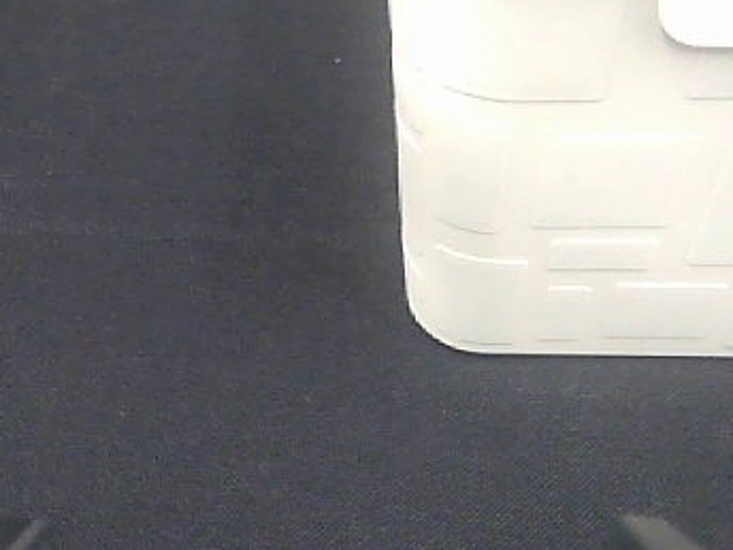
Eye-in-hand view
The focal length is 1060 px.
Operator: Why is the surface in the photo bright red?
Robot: It is not red; it is dark.
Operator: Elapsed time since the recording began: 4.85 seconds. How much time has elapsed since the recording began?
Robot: 4.85 seconds.
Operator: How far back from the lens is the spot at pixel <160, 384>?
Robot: 0.425 metres
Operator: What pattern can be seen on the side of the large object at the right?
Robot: It has a pattern of rounded rectangular panels in relief.
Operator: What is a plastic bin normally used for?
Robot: It is normally used for storing or carrying items.
